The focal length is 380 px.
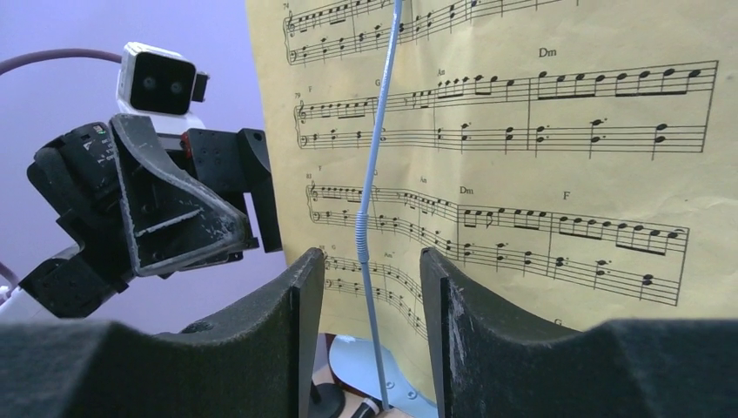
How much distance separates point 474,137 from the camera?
0.455ft

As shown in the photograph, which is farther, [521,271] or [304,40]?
[304,40]

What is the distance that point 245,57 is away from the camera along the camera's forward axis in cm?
76.7

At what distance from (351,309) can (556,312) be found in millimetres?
116

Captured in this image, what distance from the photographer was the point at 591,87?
0.359ft

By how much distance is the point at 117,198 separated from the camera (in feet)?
0.976

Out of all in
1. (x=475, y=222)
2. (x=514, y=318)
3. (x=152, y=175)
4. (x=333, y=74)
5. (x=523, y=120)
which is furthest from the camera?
(x=152, y=175)

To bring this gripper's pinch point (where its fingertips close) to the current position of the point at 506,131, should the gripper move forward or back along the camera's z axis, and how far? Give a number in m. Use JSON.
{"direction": "back", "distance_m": 0.019}

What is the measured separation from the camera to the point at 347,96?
0.172 m

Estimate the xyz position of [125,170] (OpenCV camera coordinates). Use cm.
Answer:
(-14.9, -2.7, 22.3)

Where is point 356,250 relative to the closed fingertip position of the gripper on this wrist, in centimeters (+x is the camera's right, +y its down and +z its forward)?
(-0.9, 0.3, 4.9)

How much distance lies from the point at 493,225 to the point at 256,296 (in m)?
0.089

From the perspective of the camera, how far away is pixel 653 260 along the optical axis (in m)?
0.107

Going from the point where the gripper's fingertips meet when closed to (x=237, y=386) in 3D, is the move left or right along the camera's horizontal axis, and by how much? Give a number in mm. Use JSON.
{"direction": "left", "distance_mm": 19}

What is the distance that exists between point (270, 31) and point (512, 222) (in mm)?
146

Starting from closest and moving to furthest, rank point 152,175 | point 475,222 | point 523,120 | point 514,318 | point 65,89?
point 514,318 < point 523,120 < point 475,222 < point 152,175 < point 65,89

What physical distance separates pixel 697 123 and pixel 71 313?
16.59 inches

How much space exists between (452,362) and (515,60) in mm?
95

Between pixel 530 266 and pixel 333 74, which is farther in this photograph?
pixel 333 74

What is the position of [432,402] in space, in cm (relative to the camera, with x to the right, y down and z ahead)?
(2.6, 8.5, 17.2)

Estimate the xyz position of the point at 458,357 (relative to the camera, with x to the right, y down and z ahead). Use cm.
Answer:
(1.8, 3.1, 8.1)

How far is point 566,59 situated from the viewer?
112 mm

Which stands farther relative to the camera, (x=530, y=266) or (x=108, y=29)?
(x=108, y=29)

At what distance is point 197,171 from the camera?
0.264m

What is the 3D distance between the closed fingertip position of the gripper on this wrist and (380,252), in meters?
0.044

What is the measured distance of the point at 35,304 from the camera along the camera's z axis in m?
0.321
